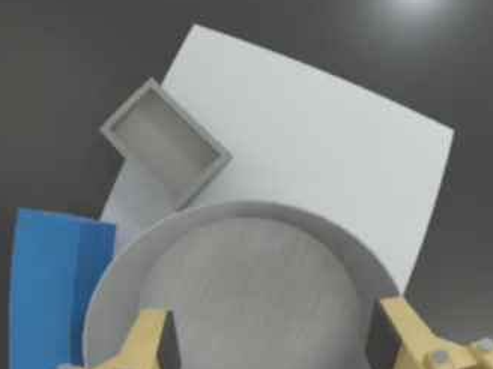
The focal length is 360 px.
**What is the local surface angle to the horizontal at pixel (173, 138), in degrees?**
0

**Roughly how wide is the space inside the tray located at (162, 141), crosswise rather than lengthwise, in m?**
0.038

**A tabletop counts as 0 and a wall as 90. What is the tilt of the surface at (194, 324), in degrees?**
0

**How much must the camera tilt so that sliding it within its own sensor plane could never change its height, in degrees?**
7

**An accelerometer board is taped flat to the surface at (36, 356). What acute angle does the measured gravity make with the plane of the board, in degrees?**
90

